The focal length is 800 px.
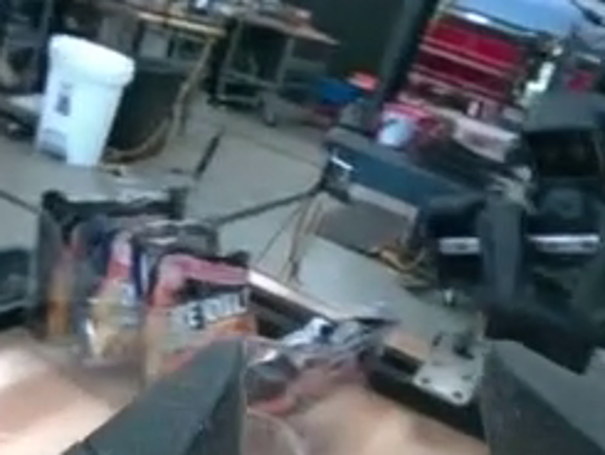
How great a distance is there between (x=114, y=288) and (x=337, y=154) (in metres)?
0.668

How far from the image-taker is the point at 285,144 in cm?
550.2

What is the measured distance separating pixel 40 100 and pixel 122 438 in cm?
465.8

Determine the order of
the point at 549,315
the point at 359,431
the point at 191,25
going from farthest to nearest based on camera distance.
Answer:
the point at 191,25 > the point at 359,431 > the point at 549,315

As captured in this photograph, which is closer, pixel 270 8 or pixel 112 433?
pixel 112 433

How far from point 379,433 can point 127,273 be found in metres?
0.240

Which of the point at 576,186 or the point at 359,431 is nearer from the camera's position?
the point at 576,186

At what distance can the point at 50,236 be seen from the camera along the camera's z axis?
58.9 cm

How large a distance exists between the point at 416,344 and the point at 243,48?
4537 millimetres

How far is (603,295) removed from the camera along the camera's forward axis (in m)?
0.440

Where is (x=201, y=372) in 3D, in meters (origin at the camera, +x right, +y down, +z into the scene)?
(-0.012, 0.017, 0.093)

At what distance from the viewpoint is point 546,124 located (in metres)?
0.482

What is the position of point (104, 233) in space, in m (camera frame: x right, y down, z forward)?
(-0.145, 0.005, 0.585)

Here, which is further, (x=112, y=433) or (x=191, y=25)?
(x=191, y=25)

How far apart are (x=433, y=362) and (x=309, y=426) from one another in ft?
0.658

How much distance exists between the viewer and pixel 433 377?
731 mm

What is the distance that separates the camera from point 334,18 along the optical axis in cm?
506.3

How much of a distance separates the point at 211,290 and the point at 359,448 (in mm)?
164

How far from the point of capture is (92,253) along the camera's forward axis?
0.583m

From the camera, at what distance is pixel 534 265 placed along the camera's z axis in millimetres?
505

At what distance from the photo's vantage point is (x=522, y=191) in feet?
1.684

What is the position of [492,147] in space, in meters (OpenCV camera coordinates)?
(0.330, -0.139, 1.397)

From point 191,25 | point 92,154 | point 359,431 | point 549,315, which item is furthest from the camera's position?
point 191,25
